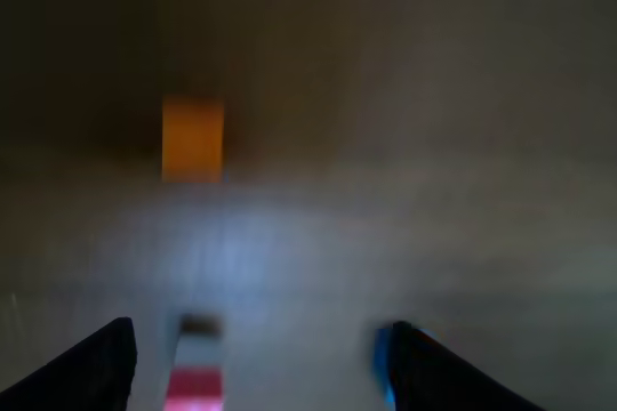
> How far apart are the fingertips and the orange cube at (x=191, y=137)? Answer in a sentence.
The orange cube at (x=191, y=137) lies roughly 9.8 centimeters from the fingertips.
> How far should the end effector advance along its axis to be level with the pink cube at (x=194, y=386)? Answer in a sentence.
Measured along the approach axis, the fingertips are short of the pink cube at (x=194, y=386) by 4.9 centimeters.
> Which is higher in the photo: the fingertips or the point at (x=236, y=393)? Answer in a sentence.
In the photo, the fingertips appear higher than the point at (x=236, y=393).
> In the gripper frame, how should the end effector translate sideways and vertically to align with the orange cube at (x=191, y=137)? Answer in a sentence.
The alignment correction needed for the orange cube at (x=191, y=137) in the gripper's own frame is 3.2 centimeters to the left and 3.0 centimeters up.
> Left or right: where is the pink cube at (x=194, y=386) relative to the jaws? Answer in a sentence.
To bring the tool in line with the pink cube at (x=194, y=386), nudge it left.
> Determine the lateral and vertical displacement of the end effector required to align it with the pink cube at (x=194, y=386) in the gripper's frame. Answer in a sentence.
To center the pink cube at (x=194, y=386) on the tool axis, the gripper moves 3.2 centimeters to the left and 8.2 centimeters down.
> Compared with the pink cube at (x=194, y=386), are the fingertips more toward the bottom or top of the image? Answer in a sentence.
The fingertips are nearer the top of the image than the pink cube at (x=194, y=386).
